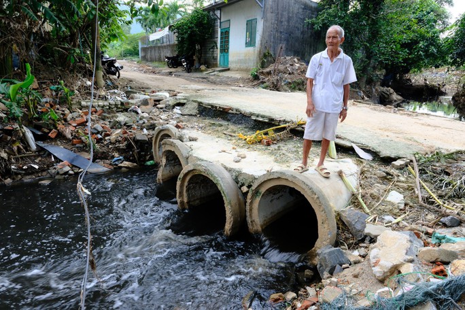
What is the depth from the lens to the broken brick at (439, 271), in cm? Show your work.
Opposite edges: (431, 271), (446, 271)
Actual span across the line of sight ≈ 10.7 cm
Apparent span = 446 - 431 = 15 px
Focal length ≈ 290 px
Depth = focal length * actual span / apparent span = 290 * 10.7 / 15 = 206.9 cm
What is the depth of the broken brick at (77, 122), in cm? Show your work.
Opposite edges: (70, 124), (86, 119)
Actual span across the line of sight ≈ 36.9 cm
Apparent span = sqrt((86 - 70)^2 + (124 - 119)^2) = 17 px
Depth = focal length * actual span / apparent span = 290 * 36.9 / 17 = 629.5 cm
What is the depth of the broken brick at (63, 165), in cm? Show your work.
Opposite edges: (56, 166), (70, 164)
Actual span across the line of sight ≈ 26.6 cm
Apparent span = sqrt((70 - 56)^2 + (166 - 164)^2) = 14 px
Depth = focal length * actual span / apparent span = 290 * 26.6 / 14 = 551.0 cm
